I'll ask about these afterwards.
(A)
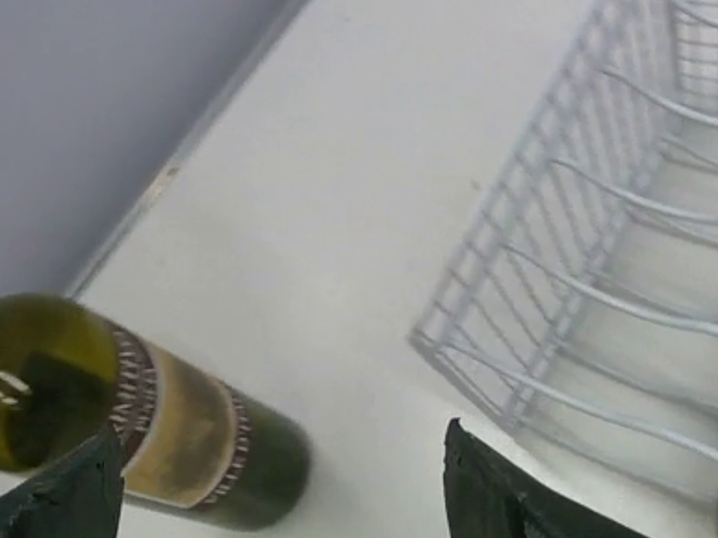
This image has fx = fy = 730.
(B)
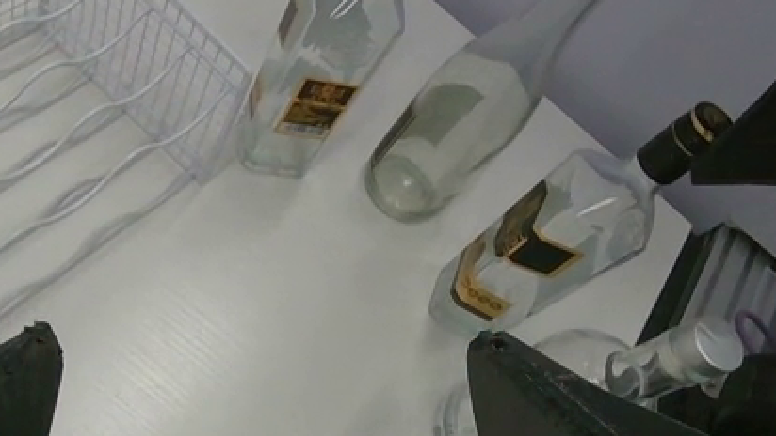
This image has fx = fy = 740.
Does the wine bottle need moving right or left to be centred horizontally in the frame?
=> left
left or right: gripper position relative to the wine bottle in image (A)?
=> right
